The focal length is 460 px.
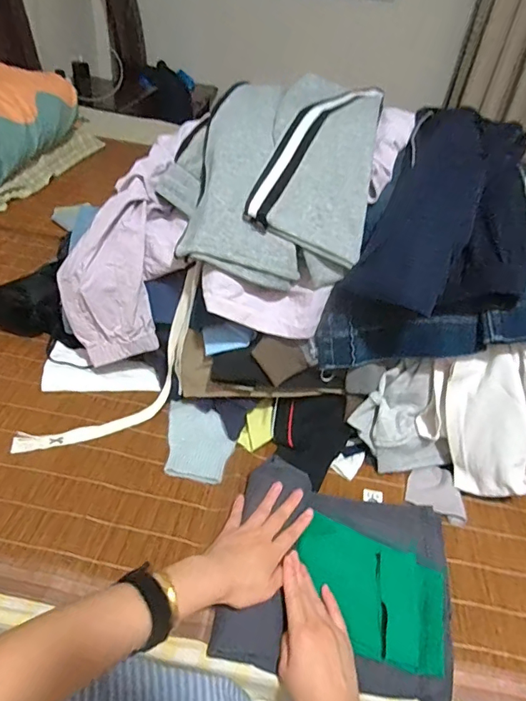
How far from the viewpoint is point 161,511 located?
23.73 inches

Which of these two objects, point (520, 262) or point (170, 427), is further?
point (170, 427)

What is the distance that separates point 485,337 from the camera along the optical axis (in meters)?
0.578

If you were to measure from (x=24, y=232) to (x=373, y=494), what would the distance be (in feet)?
3.242

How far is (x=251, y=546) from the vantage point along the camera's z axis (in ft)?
1.691

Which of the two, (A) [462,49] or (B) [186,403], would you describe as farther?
(A) [462,49]

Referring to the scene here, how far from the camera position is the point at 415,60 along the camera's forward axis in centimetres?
239.7

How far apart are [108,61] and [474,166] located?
2431 mm

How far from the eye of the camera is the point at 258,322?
0.599 metres

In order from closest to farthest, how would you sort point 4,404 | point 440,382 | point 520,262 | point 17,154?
point 520,262 < point 440,382 < point 4,404 < point 17,154

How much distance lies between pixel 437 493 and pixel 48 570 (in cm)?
51.5

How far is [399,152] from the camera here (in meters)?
0.594

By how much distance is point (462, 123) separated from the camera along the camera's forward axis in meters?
0.638

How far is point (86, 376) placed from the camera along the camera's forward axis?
755mm

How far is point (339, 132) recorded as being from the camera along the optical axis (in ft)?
1.871

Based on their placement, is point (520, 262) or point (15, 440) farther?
point (15, 440)

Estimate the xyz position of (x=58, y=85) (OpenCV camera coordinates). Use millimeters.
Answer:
(-594, -768, 1344)

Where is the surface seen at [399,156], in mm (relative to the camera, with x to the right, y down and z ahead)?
(175, -248, 593)

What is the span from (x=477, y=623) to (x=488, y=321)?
14.07 inches

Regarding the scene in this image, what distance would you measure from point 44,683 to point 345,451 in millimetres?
473

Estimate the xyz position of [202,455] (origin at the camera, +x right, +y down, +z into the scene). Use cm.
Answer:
(-8.7, 15.2, 66.9)

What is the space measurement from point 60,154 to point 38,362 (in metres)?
0.908

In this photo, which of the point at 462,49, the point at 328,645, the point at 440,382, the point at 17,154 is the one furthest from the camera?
the point at 462,49
